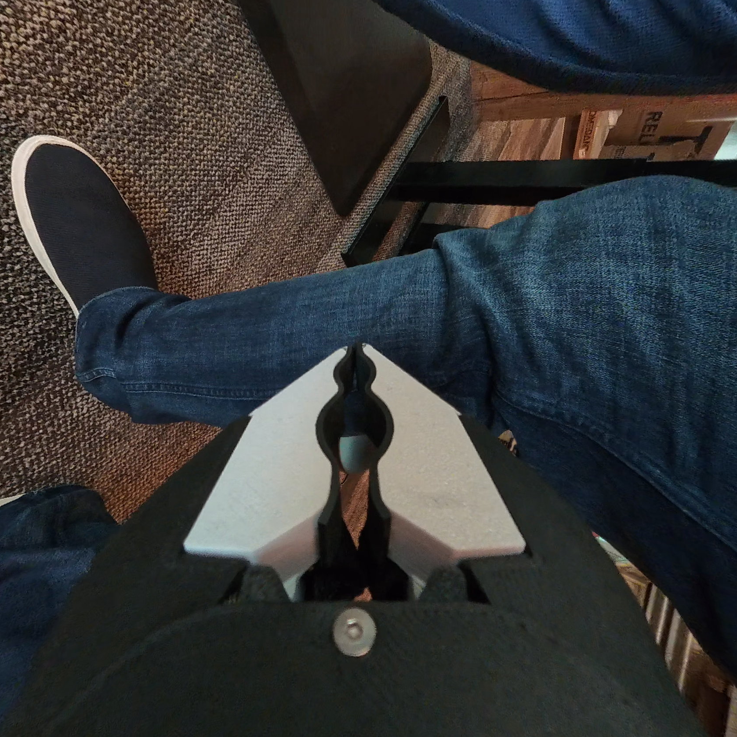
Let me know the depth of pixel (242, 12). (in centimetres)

It's about 49.9 centimetres away.

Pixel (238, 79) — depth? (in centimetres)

Somewhere near 52.0 centimetres.

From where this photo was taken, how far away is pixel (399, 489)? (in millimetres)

The camera is 74 millimetres from pixel (399, 489).

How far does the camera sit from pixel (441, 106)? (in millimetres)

Roughly 984 millimetres.

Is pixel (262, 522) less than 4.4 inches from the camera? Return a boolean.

True

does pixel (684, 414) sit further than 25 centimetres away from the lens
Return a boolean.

False

